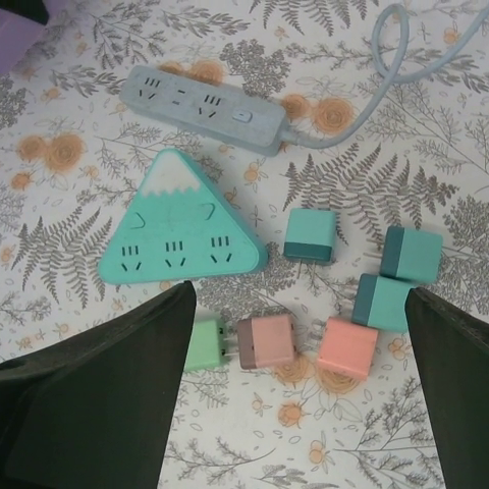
1. Which way, right or left in the image, would the pale grey power strip be shoved if the teal plug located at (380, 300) were pushed straight into it?
Left
2. When the teal triangular socket is pulled away from the teal plug, which side of the teal triangular socket goes first, right or left?
Left
